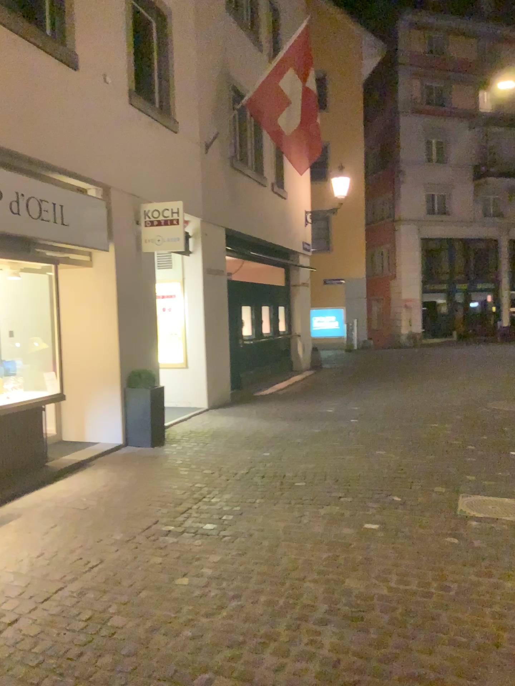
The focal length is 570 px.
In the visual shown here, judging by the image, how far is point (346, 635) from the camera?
2707 millimetres

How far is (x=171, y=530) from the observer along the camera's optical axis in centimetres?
416

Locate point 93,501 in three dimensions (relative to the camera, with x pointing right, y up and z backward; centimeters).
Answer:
(-138, -141, -484)

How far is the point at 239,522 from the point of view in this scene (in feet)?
13.9

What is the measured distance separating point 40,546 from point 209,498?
1400mm

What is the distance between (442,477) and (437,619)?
7.59ft

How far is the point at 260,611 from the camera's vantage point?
2.97 meters

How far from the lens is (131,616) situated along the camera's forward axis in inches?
119

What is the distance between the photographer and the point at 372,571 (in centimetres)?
333

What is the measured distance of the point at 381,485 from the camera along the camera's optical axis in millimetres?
4871

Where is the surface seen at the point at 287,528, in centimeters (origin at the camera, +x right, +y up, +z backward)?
(22, -138, -407)

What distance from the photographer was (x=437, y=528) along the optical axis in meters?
3.90

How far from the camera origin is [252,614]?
2953mm

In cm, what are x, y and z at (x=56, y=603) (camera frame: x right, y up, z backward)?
(-113, -151, -321)
